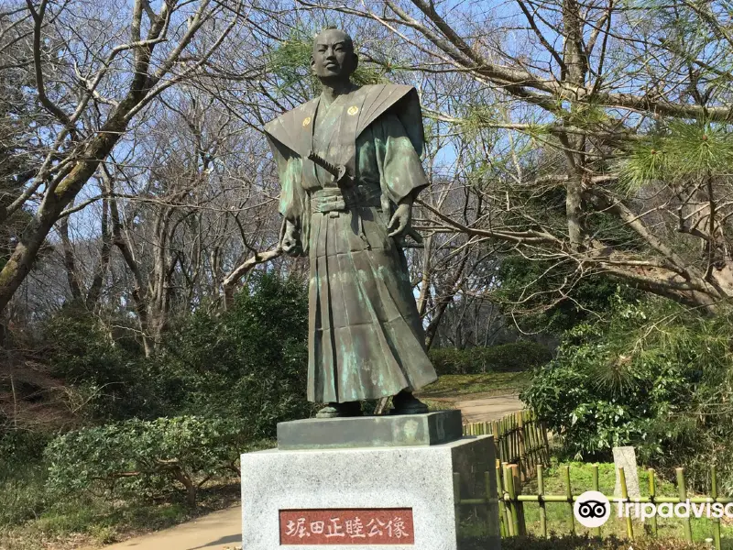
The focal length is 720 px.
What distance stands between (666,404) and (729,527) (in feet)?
6.75

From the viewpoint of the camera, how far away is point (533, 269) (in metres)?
13.5

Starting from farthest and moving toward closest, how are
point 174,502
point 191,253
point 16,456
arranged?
point 191,253
point 16,456
point 174,502

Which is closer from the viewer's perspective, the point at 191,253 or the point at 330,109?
the point at 330,109

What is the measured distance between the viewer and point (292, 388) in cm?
1223

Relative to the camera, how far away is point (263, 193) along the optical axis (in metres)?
10.7

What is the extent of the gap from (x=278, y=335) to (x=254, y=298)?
761 mm

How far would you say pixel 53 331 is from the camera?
1252cm

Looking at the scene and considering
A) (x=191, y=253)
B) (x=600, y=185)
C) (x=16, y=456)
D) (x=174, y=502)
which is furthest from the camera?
(x=191, y=253)

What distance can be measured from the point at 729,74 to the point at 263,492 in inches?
136

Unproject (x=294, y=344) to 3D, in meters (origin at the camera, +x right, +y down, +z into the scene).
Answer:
(-1.22, 1.17, 12.23)

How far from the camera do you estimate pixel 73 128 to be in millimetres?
9716

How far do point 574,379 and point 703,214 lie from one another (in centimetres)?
297

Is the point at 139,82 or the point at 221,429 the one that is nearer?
the point at 221,429

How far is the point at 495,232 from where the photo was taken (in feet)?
22.7

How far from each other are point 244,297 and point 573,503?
8.36 meters

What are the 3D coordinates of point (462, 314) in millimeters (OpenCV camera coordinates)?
(4264, 1774, 32088)

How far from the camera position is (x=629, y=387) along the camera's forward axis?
315 inches

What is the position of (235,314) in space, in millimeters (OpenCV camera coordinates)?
(-2285, 697, 12612)

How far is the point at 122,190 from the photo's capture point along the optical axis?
1737 centimetres

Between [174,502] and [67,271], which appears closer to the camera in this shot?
[174,502]

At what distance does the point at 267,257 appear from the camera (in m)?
12.9

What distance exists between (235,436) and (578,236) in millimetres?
5059
